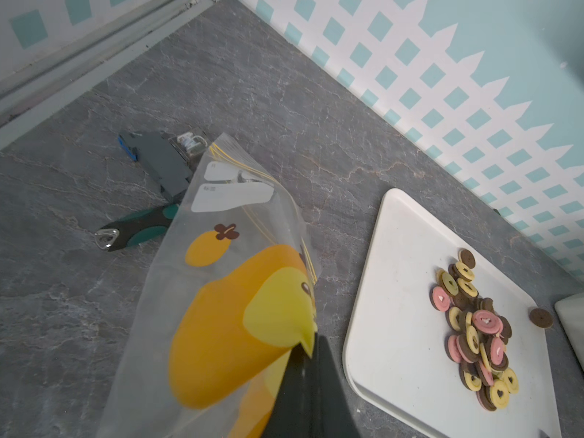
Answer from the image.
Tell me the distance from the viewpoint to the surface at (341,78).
The camera is 460 millimeters from the surface at (341,78).
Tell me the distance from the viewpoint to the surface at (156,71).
The camera is 286 millimeters from the surface at (156,71).
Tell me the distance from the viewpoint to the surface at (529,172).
The camera is 469 millimeters from the surface at (529,172).
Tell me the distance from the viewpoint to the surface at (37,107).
The camera is 233 millimeters from the surface at (37,107).
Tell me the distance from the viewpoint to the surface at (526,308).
The camera is 428 millimeters from the surface at (526,308).
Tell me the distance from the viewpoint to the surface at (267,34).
The camera is 393 millimeters from the surface at (267,34).
